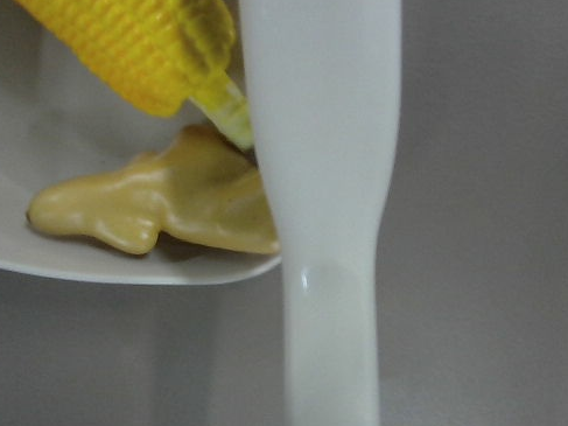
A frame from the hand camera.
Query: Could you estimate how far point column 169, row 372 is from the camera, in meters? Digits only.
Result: 0.26
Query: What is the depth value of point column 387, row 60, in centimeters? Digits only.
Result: 12
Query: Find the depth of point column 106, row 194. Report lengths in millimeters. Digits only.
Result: 209
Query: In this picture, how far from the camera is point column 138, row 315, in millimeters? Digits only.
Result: 251
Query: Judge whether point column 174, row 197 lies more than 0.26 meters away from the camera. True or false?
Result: false
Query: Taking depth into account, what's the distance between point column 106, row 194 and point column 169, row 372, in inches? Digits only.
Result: 4
